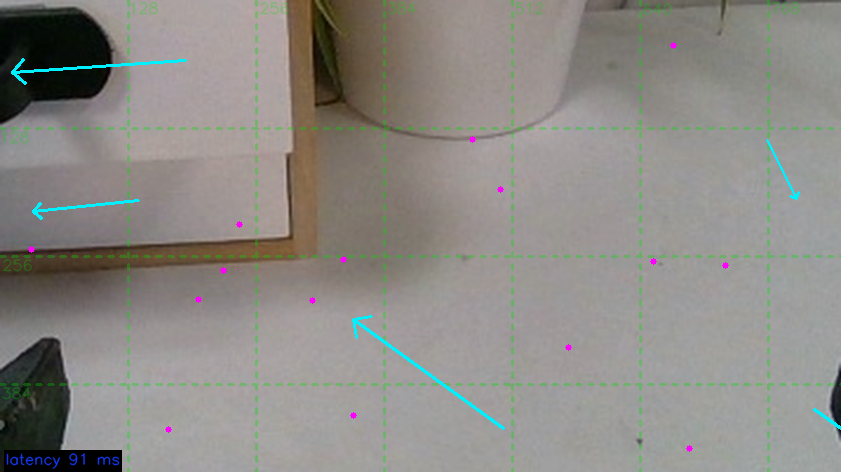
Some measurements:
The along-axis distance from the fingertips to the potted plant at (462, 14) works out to 15 in.
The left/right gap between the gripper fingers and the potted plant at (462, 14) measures 2 in right.
